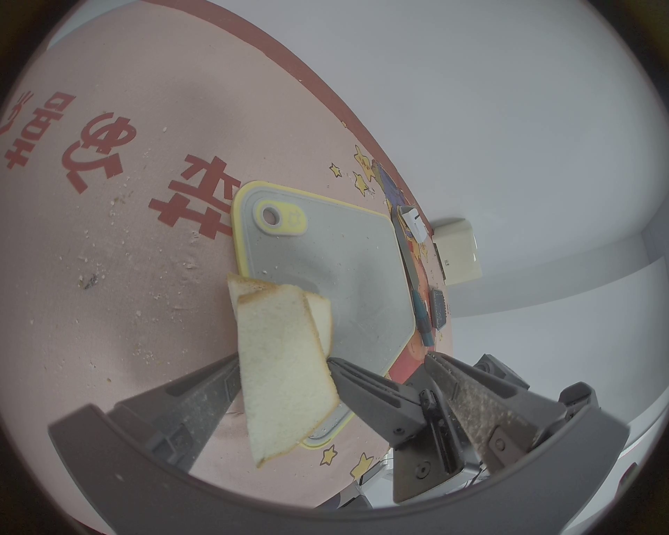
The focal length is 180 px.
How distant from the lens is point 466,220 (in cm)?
61.6

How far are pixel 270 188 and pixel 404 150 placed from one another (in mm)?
436

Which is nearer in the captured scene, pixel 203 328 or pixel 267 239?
pixel 203 328

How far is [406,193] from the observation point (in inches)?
18.54

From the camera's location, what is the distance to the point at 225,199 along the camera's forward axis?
9.7 centimetres

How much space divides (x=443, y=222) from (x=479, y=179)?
248mm

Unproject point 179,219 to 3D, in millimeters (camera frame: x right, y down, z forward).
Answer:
(-83, -26, 76)

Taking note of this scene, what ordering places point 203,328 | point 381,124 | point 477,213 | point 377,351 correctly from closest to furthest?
point 203,328 → point 377,351 → point 381,124 → point 477,213

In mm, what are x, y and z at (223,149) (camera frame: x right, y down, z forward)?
(-78, -82, 98)

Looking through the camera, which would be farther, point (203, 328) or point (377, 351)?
point (377, 351)

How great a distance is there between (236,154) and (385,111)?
0.377 m

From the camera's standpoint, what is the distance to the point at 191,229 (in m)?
0.080

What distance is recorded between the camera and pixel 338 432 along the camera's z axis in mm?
128

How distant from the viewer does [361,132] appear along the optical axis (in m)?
0.311

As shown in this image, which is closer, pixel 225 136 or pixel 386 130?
pixel 225 136

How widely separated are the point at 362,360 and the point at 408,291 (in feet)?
0.550

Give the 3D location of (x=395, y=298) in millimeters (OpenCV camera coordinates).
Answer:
(84, 44, 250)

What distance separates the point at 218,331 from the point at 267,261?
52 millimetres

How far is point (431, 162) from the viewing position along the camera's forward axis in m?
0.422

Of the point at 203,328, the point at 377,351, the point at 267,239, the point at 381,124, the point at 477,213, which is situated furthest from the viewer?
the point at 477,213

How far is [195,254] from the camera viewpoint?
0.264 feet

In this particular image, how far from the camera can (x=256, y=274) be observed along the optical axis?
105mm

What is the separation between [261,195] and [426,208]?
0.642m
